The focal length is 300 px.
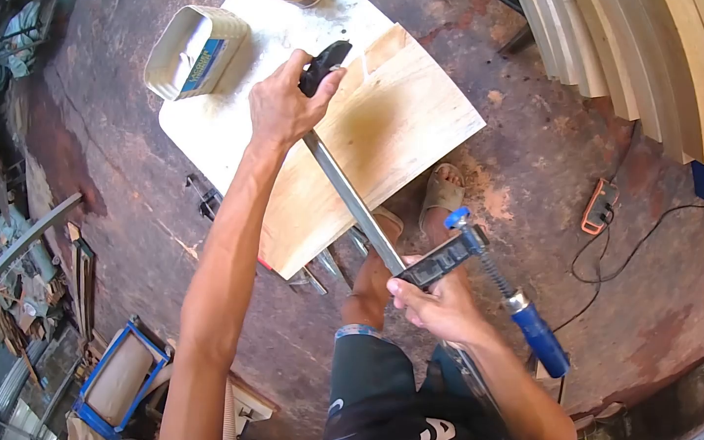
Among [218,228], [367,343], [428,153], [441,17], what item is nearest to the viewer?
[218,228]

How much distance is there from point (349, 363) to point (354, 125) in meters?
0.45

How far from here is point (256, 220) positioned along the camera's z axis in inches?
12.83

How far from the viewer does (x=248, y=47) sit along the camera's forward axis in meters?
0.48

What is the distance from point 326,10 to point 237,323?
0.49 metres

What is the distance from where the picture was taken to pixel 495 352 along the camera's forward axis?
0.27 m

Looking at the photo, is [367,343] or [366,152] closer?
[366,152]

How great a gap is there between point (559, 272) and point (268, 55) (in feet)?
3.90

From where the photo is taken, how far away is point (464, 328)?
0.28 metres

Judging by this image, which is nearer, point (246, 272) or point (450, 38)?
point (246, 272)

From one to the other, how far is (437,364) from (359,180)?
37.2 cm

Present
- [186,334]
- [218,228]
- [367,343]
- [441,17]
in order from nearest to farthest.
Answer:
[186,334], [218,228], [367,343], [441,17]

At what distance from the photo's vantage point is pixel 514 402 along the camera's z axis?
260 millimetres

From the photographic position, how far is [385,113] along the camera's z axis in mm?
468

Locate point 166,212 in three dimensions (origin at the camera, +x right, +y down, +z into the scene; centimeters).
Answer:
(-87.7, -6.0, 123.9)

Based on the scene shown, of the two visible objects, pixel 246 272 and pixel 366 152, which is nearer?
pixel 246 272

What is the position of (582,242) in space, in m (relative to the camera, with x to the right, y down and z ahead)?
(0.837, 0.057, 0.874)

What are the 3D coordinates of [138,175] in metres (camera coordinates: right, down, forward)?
(-1.028, -0.243, 1.179)

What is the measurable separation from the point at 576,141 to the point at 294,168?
0.87 meters

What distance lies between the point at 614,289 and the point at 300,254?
127.1cm

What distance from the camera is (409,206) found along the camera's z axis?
100.3 cm

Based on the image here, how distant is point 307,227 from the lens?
60.3 centimetres

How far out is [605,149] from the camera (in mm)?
731
